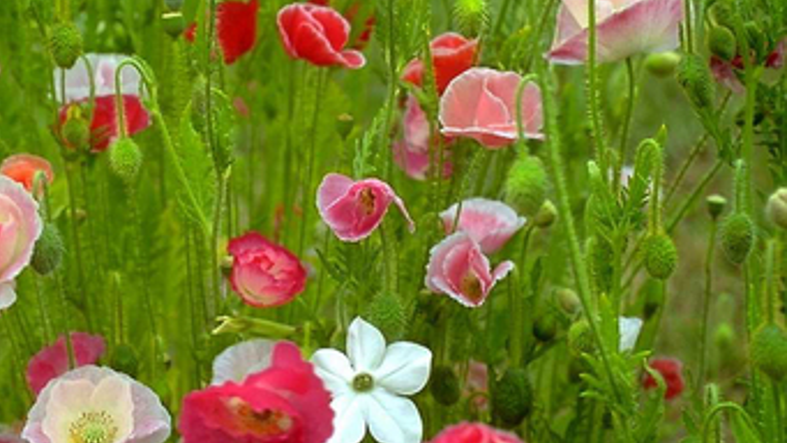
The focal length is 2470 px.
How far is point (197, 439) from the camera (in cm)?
99.5
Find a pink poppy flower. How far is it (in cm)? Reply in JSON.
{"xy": [257, 430], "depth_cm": 99.3}
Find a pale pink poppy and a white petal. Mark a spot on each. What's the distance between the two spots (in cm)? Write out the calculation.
Pale pink poppy: at (95, 416), depth ≈ 111.2 cm
White petal: at (393, 421), depth ≈ 104.1 cm
Offset across the image ≈ 13.1 cm
Depth offset = 111.2 − 104.1 = 7.1 cm
Total distance = √(offset across the image² + depth offset²) = √(13.1² + 7.1²) = 14.9 cm
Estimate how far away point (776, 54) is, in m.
1.17
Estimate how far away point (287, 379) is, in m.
0.96
